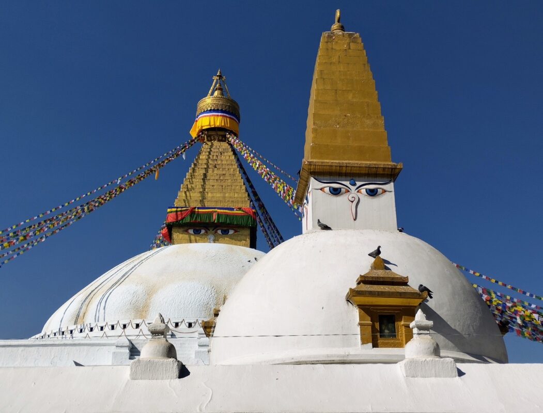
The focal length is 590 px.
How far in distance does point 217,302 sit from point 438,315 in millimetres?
8655

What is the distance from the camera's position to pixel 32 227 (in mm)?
14188

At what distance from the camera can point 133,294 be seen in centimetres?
1523

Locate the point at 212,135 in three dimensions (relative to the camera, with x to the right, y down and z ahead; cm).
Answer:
(-233, -278, 2302)

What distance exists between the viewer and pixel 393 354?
6793mm

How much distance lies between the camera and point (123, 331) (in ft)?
47.6

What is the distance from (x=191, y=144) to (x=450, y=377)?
17.9 metres

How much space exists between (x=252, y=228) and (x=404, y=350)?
13536 mm

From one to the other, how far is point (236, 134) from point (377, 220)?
587 inches

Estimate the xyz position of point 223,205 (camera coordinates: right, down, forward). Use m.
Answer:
(-1.64, -0.03, 20.23)

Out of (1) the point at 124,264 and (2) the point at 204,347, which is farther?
(1) the point at 124,264

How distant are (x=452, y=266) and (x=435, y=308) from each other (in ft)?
3.85

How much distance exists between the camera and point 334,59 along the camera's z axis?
10094 millimetres

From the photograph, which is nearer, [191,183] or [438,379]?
[438,379]

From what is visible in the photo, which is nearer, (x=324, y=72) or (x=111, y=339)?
(x=324, y=72)

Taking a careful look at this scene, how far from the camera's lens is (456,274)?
7.94 meters

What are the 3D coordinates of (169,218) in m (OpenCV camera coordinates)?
(-3.42, 0.41, 19.64)

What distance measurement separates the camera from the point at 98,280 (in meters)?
16.8

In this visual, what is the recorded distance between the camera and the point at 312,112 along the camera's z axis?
965 centimetres

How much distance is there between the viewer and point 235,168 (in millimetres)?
21297

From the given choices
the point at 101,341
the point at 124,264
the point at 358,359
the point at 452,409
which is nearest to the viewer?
the point at 452,409

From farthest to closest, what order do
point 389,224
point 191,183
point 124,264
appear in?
point 191,183 > point 124,264 > point 389,224

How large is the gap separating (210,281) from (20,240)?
4.76 m
